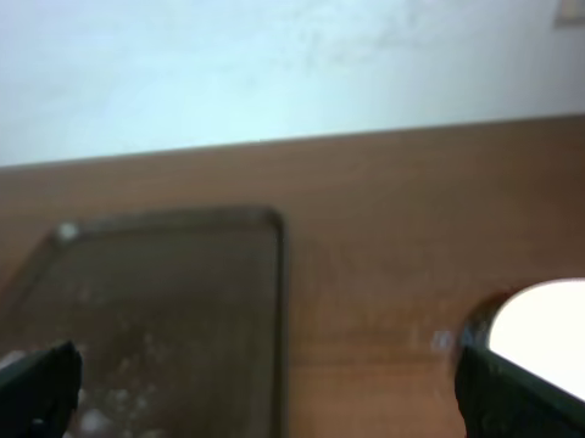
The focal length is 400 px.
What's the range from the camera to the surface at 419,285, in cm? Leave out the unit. 37.4
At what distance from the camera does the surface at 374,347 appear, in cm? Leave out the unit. 32.4
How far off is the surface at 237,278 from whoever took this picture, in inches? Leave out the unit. 15.9
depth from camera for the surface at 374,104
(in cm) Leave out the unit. 61.7
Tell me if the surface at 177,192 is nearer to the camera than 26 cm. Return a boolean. False
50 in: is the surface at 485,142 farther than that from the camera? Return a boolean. False
